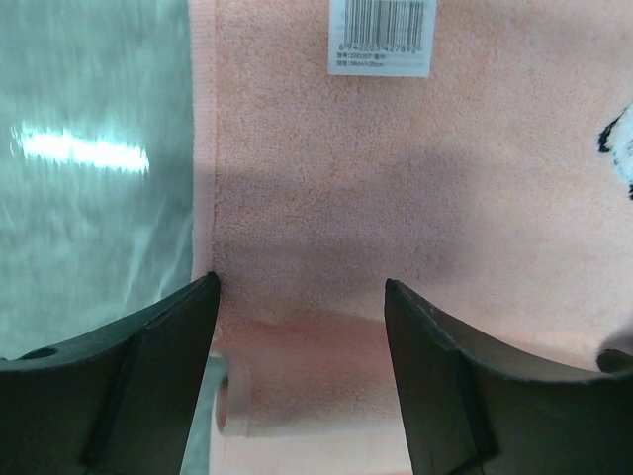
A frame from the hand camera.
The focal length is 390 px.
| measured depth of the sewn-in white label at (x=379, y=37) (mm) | 120 |
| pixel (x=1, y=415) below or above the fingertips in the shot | below |
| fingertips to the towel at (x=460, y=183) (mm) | 73 |
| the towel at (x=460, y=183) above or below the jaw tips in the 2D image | above |
